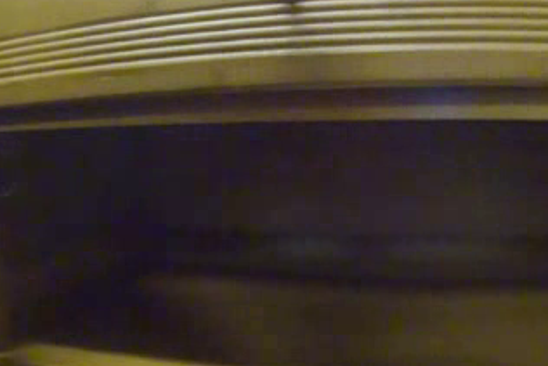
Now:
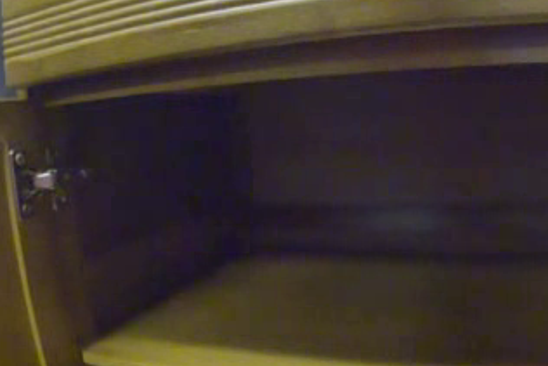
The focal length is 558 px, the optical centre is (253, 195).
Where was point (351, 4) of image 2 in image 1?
[240, 64]
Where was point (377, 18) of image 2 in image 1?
[262, 77]
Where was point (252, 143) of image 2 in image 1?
[161, 169]
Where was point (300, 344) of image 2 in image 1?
[195, 354]
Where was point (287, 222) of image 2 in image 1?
[190, 244]
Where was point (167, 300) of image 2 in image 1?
[80, 311]
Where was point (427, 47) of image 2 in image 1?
[303, 103]
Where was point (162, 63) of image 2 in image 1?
[80, 103]
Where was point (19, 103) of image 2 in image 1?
out of view
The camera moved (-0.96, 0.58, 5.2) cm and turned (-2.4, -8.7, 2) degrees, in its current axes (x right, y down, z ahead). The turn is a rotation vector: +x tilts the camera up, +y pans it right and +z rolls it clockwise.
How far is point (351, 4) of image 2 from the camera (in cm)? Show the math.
Match in image 1: (240, 64)
Lens distortion: too large to triangulate
Depth by eye ≈ 24.8 cm
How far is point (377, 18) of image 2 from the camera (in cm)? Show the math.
Match in image 1: (262, 77)
Lens distortion: too large to triangulate
Depth by eye ≈ 24.4 cm
